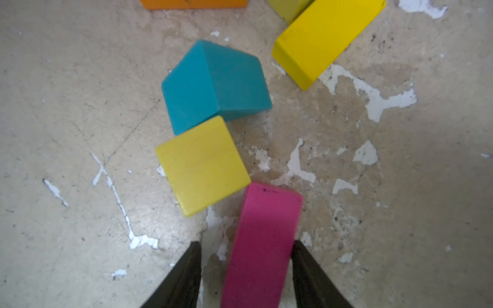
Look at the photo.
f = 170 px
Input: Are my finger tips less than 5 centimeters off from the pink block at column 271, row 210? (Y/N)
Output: Y
